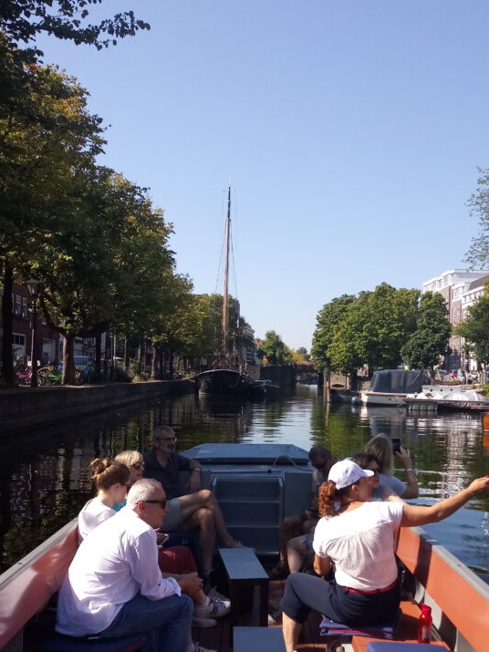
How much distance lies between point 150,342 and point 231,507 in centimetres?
6222

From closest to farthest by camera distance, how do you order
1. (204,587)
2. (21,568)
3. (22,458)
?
1. (21,568)
2. (204,587)
3. (22,458)

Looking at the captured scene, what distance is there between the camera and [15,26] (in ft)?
52.3

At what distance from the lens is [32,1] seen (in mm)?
15600

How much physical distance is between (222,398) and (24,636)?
66.0m

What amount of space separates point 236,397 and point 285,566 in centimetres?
6548

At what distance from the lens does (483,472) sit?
20734 mm

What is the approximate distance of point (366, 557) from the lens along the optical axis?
14.5 ft

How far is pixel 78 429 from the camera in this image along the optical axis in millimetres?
29625

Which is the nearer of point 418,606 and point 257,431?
point 418,606

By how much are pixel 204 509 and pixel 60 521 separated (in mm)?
6415

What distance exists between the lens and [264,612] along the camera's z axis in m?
5.61

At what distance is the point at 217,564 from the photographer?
6850 millimetres

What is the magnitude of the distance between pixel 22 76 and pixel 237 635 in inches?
586

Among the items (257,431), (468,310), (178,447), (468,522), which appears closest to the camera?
(468,522)

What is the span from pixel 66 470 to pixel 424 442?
52.7ft

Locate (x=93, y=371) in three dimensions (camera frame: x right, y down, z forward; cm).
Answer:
(-892, 271, 4916)

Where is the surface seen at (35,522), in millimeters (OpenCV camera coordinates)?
(-3151, 2952, 12390)

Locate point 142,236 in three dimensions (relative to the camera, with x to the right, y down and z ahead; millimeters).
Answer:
(-4962, -4341, 40994)

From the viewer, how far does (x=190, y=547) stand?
645 centimetres

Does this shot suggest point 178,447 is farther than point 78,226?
Yes

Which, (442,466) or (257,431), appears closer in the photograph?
(442,466)

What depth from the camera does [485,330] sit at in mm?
76599
